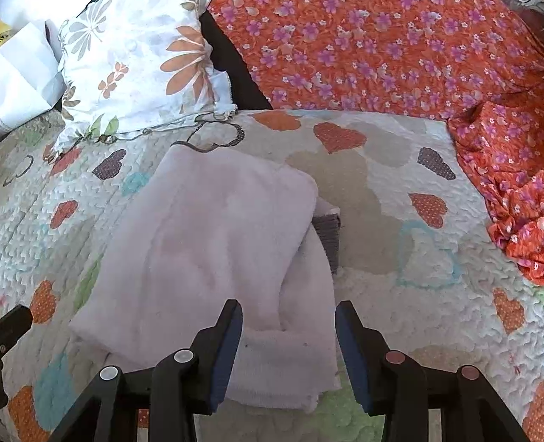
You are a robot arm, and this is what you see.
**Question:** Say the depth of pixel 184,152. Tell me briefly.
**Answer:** Depth: 31.7 cm.

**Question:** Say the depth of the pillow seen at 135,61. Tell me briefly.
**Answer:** Somewhere near 36.6 cm.

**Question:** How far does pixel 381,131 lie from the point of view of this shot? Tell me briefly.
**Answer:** Somewhere near 40.5 cm.

